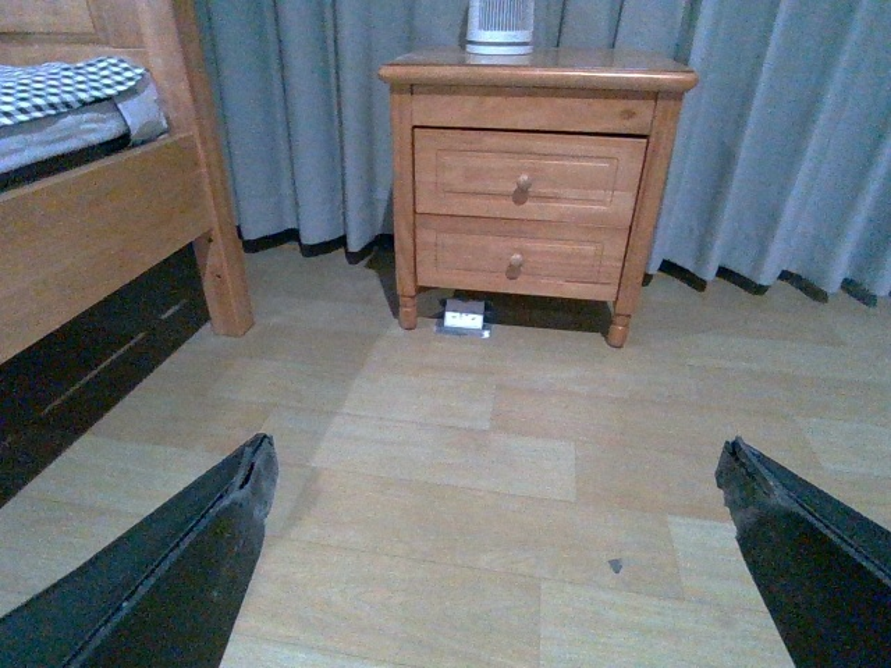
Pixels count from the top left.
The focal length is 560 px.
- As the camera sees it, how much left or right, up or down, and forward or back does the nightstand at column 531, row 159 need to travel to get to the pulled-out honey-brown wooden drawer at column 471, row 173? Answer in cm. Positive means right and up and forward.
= [-9.7, -1.5, +2.6]
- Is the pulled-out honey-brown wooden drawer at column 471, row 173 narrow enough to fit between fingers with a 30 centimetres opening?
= Yes.
